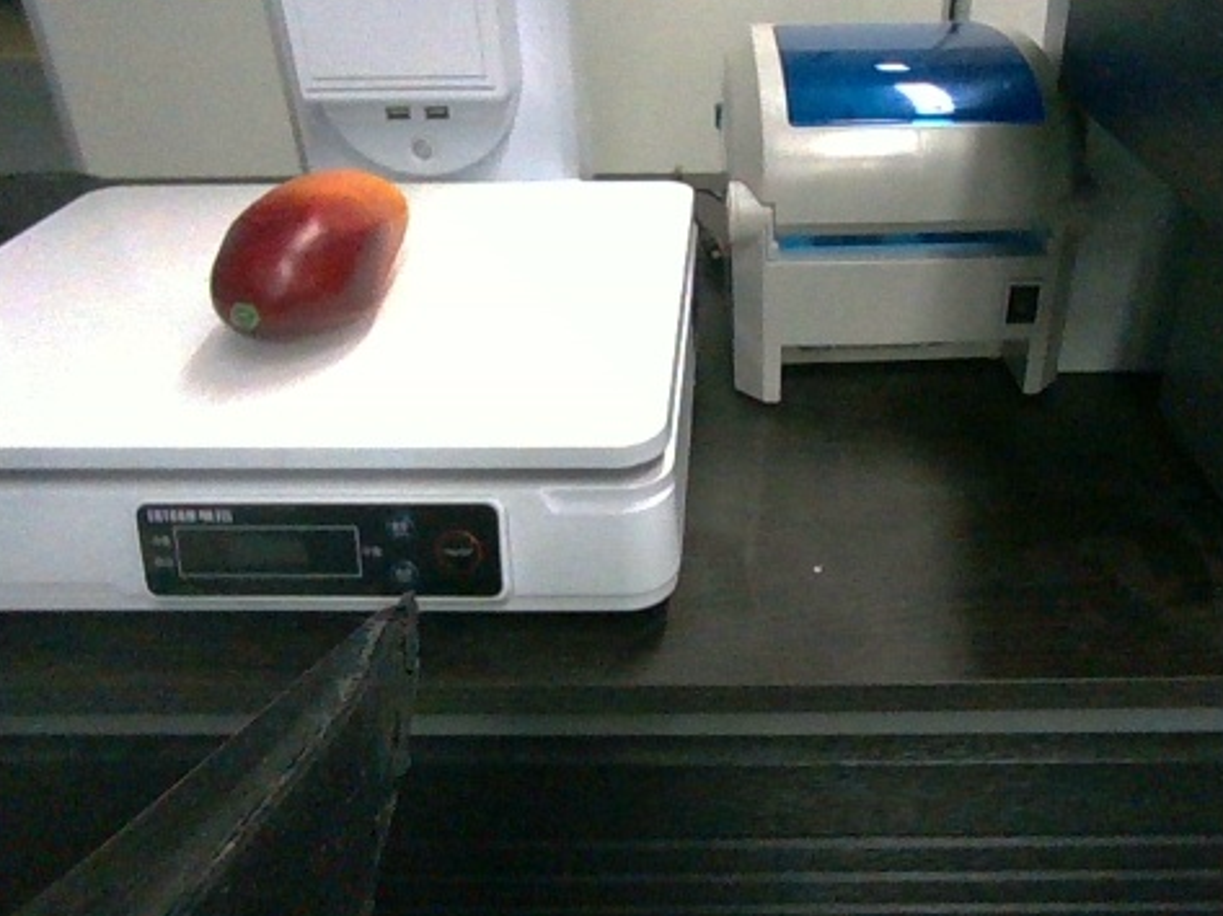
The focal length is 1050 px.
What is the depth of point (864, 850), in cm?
42.0
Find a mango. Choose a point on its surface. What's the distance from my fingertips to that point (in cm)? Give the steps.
Where the fingertips would meet: at (828, 636), depth ≈ 10.1 cm
Mango: at (308, 257), depth ≈ 39.7 cm
Forward = object depth - fingertip depth = 39.7 - 10.1 = 29.6 cm
Right of the fingertips ≈ -17.1 cm
Down from the fingertips ≈ -7.7 cm
Distance = sqrt(forward^2 + right^2 + down^2) = sqrt(29.6^2 + (-17.1)^2 + (-7.7)^2) = 35.0 cm
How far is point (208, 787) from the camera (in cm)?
7.5
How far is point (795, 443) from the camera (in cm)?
51.7
